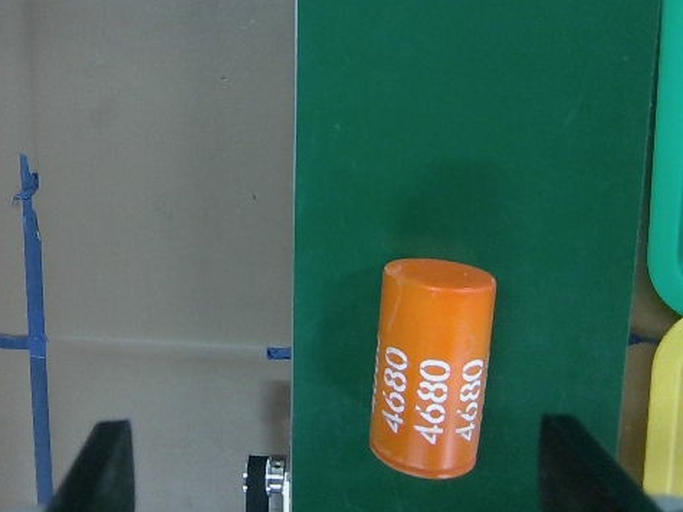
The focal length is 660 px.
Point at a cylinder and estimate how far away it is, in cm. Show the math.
Location: (439, 301)
Edge pixels: (423, 476), (441, 261)
Span in the image = √((441 − 423)² + (476 − 261)²) = 216 px
Actual span ≈ 8.7 cm
Depth = focal length × actual span ÷ span in the image = 660 × 8.7 ÷ 216 = 26.6 cm
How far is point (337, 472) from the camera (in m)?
0.313
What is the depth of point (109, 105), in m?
0.368
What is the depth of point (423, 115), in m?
0.283
